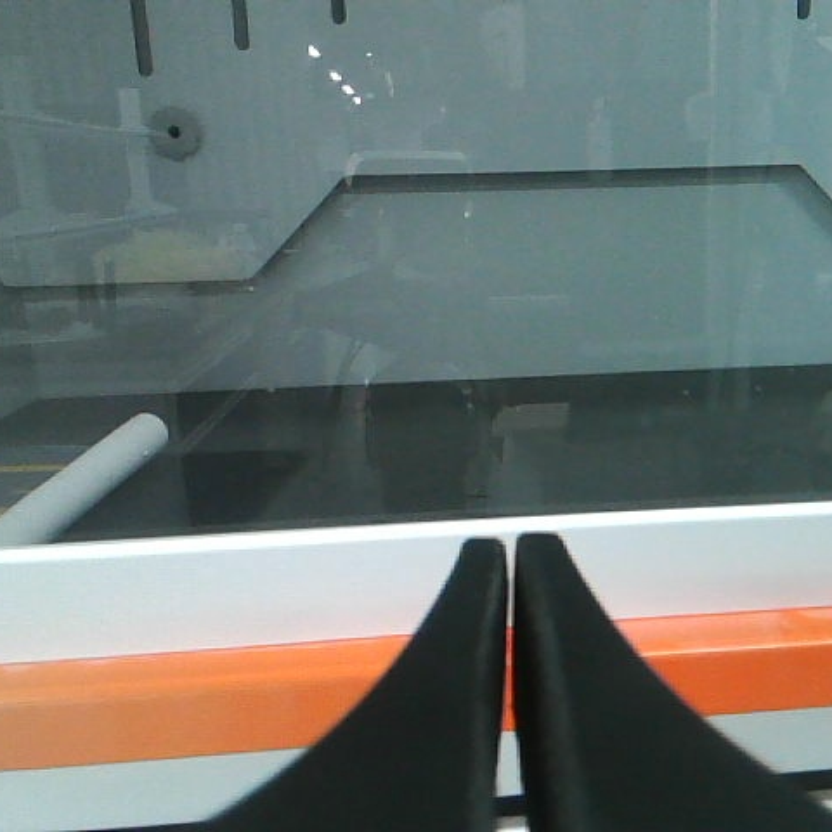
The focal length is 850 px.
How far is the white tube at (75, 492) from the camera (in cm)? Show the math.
Actual size ~ 3.2 cm
Edges: (60, 472), (88, 509)
Size in pixels = sqrt((88 - 60)**2 + (509 - 472)**2) = 46 px
Distance = focal length * actual size / size in pixels = 850 * 3.2 / 46 = 59.1 cm
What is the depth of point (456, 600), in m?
0.099
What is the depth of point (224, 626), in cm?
27.0
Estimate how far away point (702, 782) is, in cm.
6.3
